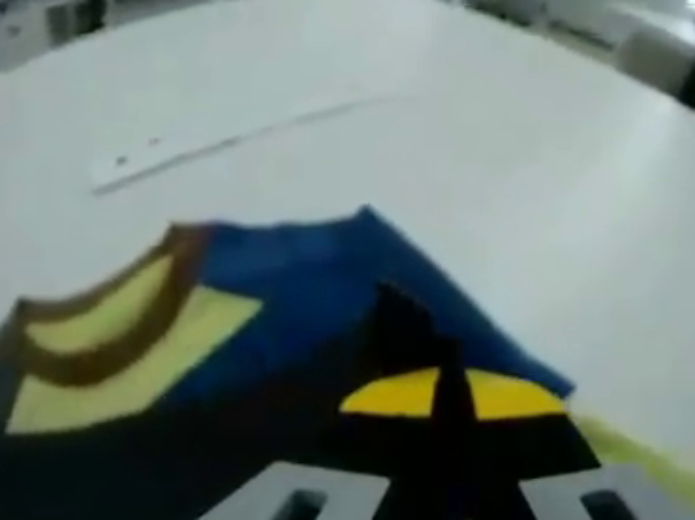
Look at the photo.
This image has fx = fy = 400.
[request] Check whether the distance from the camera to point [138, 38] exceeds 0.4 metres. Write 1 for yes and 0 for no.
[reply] 1
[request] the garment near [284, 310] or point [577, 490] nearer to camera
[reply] Point [577, 490], by the look of it.
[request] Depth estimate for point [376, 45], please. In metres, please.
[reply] Close to 0.481 metres.
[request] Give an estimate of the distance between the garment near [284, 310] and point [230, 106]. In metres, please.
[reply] It's about 0.243 metres.
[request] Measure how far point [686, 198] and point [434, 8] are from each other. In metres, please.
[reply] Roughly 0.641 metres.
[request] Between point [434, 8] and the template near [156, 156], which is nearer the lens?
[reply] The template near [156, 156] is closest.
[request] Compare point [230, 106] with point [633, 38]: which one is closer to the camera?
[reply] That would be point [230, 106].
